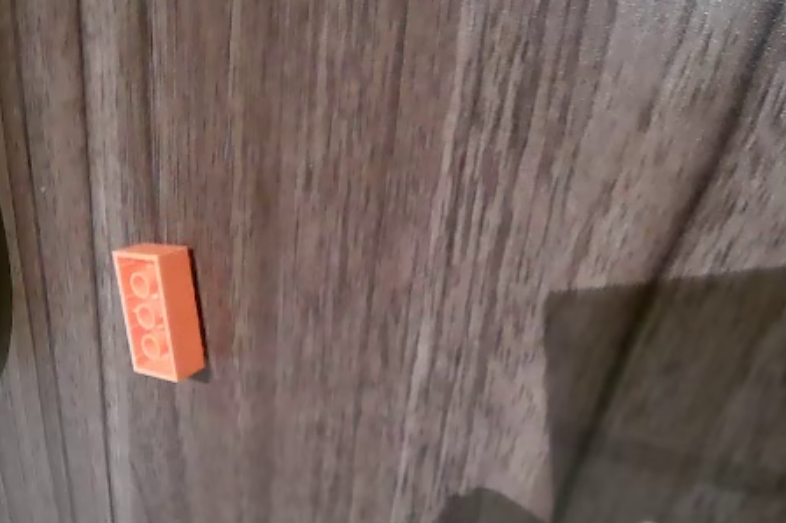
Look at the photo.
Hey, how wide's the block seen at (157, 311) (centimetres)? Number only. 2.1
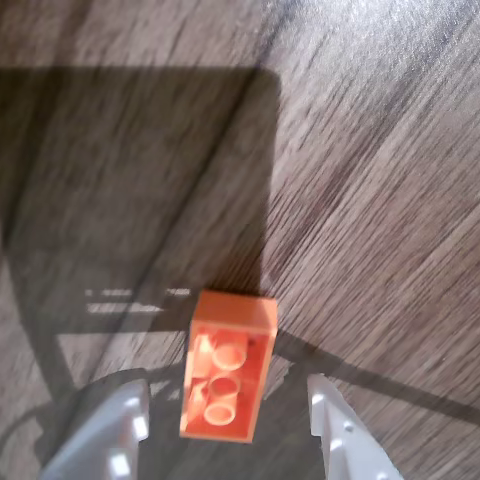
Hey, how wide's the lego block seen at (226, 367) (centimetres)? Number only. 1.6
